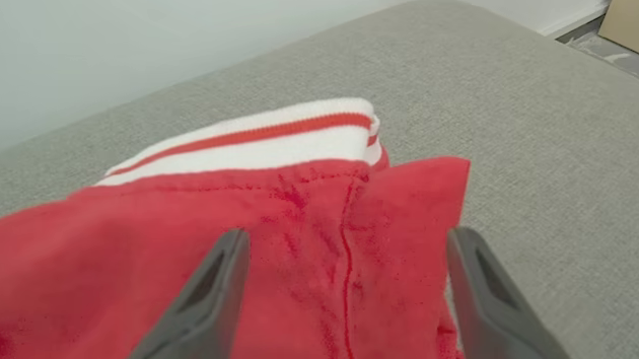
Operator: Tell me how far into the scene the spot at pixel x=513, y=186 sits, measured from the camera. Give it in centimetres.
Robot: 30.8 cm
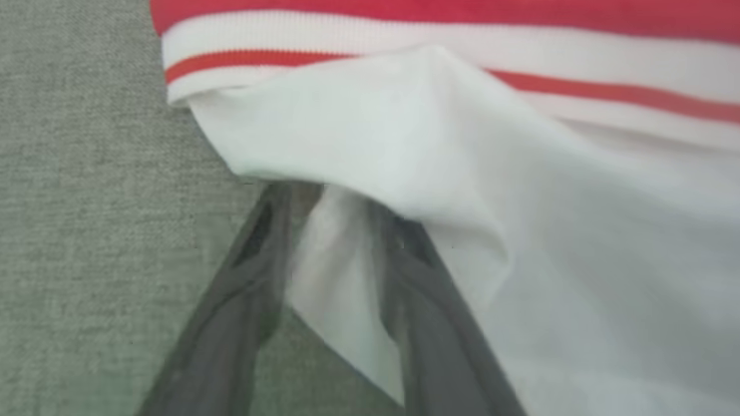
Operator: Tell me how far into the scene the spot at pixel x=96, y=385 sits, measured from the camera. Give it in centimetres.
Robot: 9.4 cm
